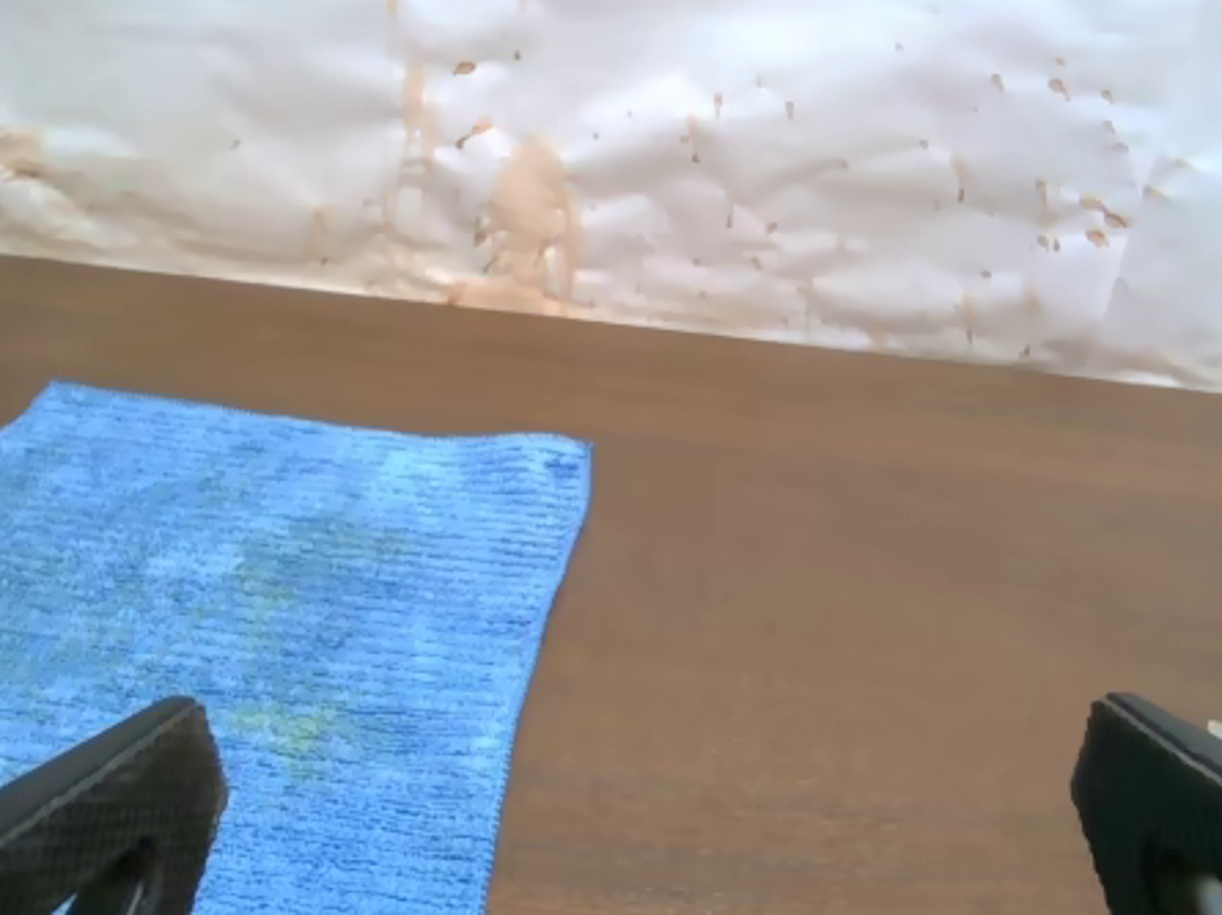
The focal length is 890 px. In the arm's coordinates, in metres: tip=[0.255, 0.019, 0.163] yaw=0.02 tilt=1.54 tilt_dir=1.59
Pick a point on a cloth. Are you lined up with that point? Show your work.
Cloth: at (295, 570)
Where the gripper would land if lowered straight down: below the image
Gap right in the image ≈ -0.137 m
Gap up in the image ≈ 0.219 m
Image right, in the arm's axes = (cos(yaw), sin(yaw)) = (cos(0.02), sin(0.02)) = (1.000, 0.020)
Image up, in the arm's axes = (-sin(yaw), cos(yaw)) = (-0.020, 1.000)
Move = gap right * image right + gap up * image up = -0.137 * (1.000, 0.020) + 0.219 * (-0.020, 1.000) = (-0.141, 0.216) m
Goal = tip + move = (0.255, 0.019) + (-0.141, 0.216) = (0.114, 0.235) m
Length of the move = sqrt((-0.141)^2 + 0.216^2) = 0.258 m
Lined up (within 0.02 m)? 0.258 >= 0.02, so no
